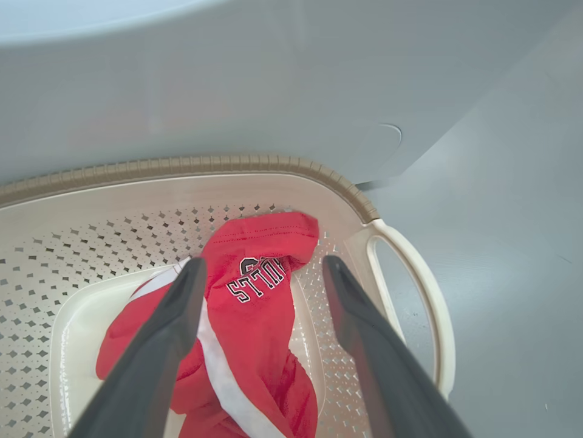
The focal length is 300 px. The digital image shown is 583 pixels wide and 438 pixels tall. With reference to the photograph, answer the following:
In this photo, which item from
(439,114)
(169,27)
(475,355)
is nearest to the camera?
(169,27)

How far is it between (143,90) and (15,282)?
7.23 inches

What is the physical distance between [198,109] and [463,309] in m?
0.40

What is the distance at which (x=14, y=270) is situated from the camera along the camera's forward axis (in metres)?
0.19

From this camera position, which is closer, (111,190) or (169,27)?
(169,27)

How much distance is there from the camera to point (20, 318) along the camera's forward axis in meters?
0.20

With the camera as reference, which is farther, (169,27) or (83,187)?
(83,187)

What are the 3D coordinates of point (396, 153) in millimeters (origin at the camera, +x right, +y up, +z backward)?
(97, 60, -287)

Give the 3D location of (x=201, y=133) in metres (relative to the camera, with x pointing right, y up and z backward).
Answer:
(-0.053, 0.051, -0.173)

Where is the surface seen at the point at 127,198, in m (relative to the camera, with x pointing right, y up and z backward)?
(-0.105, 0.013, -0.182)

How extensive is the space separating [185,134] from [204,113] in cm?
2.0

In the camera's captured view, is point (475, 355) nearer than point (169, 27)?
No

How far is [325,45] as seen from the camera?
13.8cm

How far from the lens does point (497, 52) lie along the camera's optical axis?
17.5 cm

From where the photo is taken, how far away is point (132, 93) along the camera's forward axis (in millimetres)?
130

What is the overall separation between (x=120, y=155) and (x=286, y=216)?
0.12 m

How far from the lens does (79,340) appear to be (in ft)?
0.74

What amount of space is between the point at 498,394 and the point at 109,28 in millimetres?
506

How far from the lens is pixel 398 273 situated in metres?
0.38

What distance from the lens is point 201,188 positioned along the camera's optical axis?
19.4cm

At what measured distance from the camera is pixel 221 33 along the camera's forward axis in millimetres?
116

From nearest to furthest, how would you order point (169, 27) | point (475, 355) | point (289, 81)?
point (169, 27)
point (289, 81)
point (475, 355)

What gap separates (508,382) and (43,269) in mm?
526
